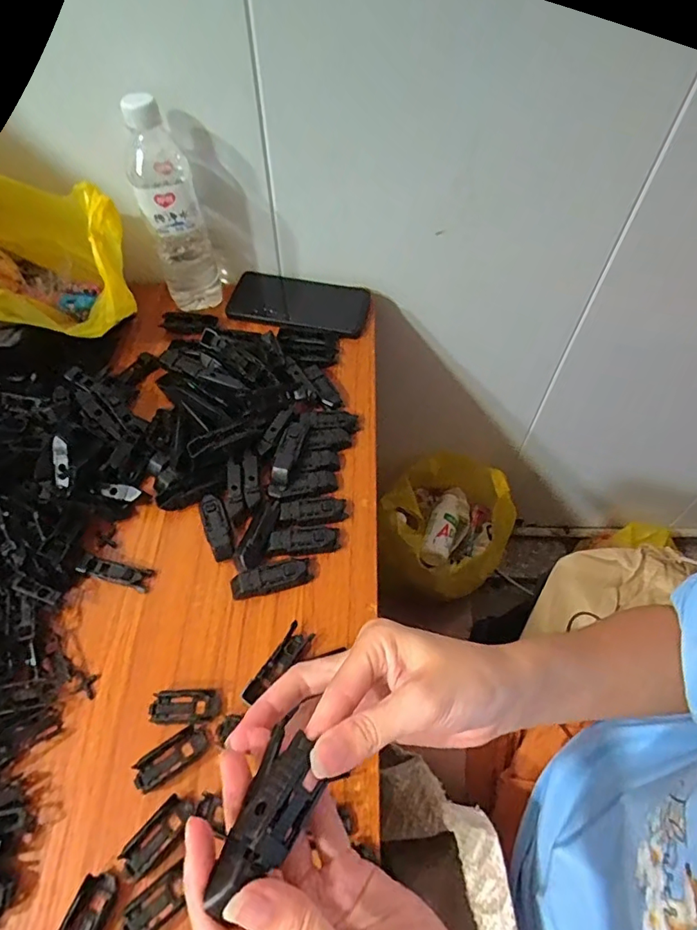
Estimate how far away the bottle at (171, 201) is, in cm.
53.2
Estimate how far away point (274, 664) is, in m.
0.376
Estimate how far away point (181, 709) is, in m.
0.362
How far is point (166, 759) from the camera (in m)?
0.343
